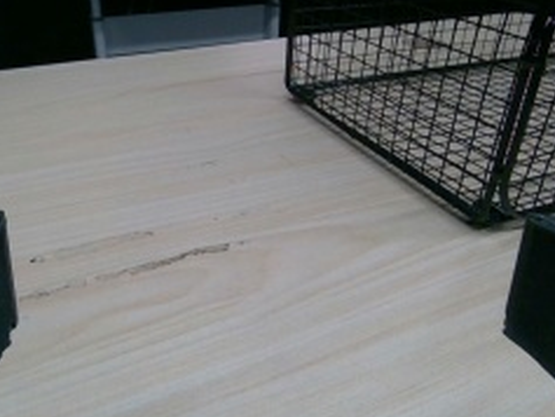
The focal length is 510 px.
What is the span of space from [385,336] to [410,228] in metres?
0.08

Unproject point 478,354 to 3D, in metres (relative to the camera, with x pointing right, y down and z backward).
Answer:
(0.072, 0.053, -0.196)

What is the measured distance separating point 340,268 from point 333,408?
0.07 metres

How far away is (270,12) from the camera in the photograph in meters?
2.06

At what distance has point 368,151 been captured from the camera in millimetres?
344

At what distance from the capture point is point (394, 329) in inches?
8.06

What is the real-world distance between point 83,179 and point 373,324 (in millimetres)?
191

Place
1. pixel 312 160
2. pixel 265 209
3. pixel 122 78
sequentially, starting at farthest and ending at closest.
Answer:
1. pixel 122 78
2. pixel 312 160
3. pixel 265 209

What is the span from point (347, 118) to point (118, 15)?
1819mm

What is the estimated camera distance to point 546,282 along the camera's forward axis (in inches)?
3.32

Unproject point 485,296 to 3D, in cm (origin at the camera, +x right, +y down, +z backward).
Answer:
(8.6, 3.6, -22.4)

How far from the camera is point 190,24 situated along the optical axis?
1.96 m

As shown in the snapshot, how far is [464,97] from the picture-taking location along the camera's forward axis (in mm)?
435

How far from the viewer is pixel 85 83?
451mm

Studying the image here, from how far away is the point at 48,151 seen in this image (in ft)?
1.08

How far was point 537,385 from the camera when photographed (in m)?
0.19

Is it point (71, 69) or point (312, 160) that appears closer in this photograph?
point (312, 160)

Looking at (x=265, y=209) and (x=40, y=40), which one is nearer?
(x=265, y=209)

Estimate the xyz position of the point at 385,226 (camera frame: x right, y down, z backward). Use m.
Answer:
(0.054, 0.009, -0.267)

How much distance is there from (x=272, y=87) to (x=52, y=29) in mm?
1668

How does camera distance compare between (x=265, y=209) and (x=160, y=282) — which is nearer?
(x=160, y=282)

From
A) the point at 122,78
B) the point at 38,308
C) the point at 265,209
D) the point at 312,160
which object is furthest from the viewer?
the point at 122,78

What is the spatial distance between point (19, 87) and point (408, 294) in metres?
0.39
